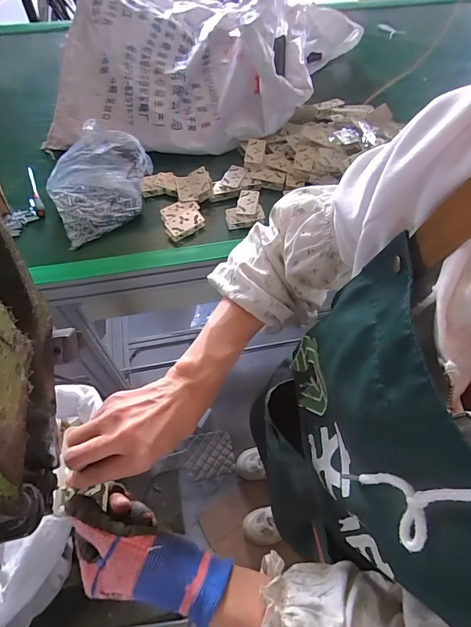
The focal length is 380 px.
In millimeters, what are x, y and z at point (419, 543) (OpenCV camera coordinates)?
(109, 136, 222)

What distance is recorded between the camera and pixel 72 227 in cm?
78.0

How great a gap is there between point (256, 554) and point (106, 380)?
2.436 ft

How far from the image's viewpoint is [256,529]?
1.200 metres

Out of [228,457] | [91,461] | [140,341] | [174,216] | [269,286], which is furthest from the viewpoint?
[140,341]

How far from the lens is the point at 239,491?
1273 mm

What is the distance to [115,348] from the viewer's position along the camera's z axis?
1411 millimetres

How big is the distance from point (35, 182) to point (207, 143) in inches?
16.34

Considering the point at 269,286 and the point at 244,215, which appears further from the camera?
the point at 244,215

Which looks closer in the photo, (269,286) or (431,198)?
(431,198)

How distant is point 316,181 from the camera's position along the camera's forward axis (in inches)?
34.21

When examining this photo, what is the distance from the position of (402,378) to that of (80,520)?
280 mm

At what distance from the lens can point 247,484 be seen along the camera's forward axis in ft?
4.207

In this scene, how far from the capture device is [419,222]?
243 mm

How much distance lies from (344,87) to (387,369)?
1.324 meters

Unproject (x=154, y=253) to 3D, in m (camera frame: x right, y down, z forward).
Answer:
(-0.163, -0.121, 0.752)

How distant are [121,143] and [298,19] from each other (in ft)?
2.219

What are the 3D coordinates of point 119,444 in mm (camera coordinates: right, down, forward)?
(-92, 104, 298)

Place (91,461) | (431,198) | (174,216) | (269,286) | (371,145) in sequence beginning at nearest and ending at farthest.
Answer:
(431,198)
(91,461)
(269,286)
(174,216)
(371,145)

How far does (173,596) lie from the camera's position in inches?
11.75

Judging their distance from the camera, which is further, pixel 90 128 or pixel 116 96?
pixel 116 96

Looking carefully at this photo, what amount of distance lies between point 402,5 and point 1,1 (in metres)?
1.600

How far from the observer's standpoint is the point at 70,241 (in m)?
0.776
